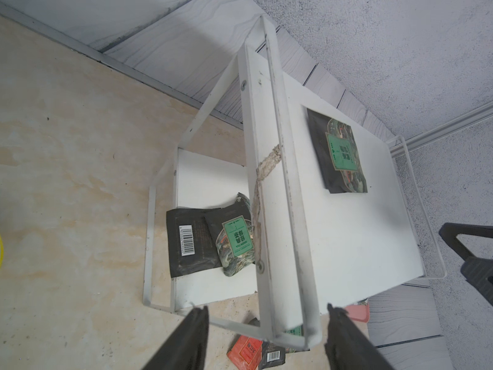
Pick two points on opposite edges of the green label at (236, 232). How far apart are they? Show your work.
Real size ≈ 4.9 cm
Endpoints: (232, 219), (244, 252)
Apparent size = √((244 - 232)² + (252 - 219)²) = 35 px
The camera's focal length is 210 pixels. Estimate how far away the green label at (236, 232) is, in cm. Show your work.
Distance from the camera = focal length × real size / apparent size = 210 × 4.9 / 35 = 29.4 cm
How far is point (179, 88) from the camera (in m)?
0.497
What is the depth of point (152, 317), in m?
0.353
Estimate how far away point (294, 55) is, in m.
0.451
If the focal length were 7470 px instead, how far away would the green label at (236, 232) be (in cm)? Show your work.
Distance from the camera = focal length × real size / apparent size = 7470 × 4.9 / 35 = 1045.8 cm
